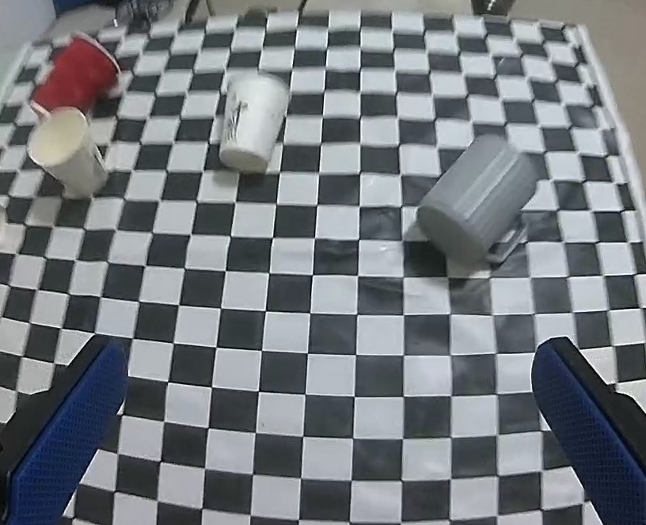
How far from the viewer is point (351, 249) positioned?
48.7cm

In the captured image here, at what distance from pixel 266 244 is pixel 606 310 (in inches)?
14.20

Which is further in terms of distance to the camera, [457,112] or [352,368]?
[457,112]

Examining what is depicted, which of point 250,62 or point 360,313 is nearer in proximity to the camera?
point 360,313

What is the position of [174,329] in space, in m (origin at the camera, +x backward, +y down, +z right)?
(-0.461, 0.068, -0.144)

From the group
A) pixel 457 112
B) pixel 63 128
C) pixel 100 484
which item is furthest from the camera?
pixel 457 112

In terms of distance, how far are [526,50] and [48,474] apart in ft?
2.266

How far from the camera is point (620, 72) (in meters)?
1.489

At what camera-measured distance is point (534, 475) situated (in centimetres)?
39.2

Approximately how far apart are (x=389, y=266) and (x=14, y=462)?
1.402 ft

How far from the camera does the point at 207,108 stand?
0.562 m

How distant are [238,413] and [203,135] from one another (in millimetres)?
317

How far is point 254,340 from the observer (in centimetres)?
45.6

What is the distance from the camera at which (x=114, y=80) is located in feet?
1.873

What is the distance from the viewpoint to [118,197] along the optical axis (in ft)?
1.704

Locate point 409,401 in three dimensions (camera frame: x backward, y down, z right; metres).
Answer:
(-0.428, 0.127, 0.078)

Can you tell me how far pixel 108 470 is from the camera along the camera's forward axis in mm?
408

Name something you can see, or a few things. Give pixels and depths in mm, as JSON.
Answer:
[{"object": "grey ribbed mug", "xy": [476, 195], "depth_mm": 418}, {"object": "checkered table", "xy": [301, 376], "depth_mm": 441}]
